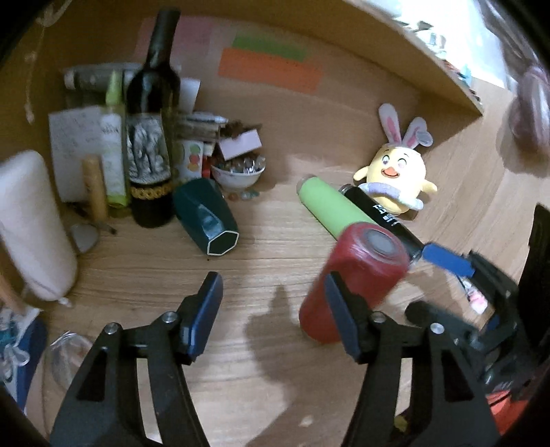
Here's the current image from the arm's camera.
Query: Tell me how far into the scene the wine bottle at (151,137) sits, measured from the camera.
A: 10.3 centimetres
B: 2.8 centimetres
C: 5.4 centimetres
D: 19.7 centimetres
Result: D
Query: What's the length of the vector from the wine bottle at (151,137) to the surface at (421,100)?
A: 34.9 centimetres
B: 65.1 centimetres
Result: B
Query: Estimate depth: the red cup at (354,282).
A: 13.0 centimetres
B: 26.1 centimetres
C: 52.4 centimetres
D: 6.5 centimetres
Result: A
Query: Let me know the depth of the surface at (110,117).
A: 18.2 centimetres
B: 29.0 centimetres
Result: A
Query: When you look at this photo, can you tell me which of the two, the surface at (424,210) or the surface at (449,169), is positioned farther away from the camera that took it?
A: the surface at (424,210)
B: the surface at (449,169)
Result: A
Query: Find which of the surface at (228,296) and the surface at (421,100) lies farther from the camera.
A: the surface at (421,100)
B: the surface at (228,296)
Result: A
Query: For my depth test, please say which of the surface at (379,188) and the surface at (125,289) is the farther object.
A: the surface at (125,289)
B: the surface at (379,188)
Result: B
